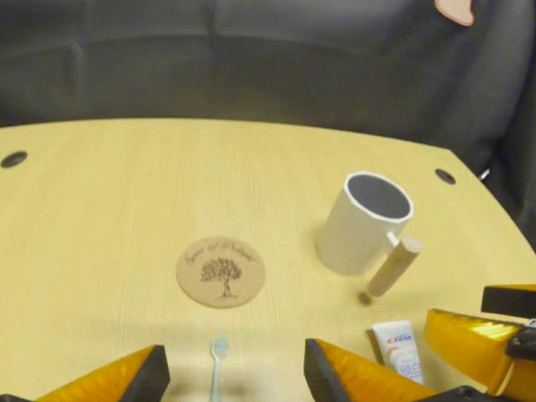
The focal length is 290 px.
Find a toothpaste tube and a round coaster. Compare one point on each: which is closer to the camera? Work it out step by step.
Toothpaste tube: pixel (393, 332), depth ~ 24.2 cm
Round coaster: pixel (218, 266), depth ~ 30.8 cm
Comparison: 24.2 < 30.8
Answer: toothpaste tube
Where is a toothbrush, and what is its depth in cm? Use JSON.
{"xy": [222, 350], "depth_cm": 24.1}
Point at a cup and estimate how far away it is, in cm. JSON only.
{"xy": [356, 220], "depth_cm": 27.0}
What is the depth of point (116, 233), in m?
0.33
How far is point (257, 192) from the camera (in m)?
0.41
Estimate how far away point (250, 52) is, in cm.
50.1
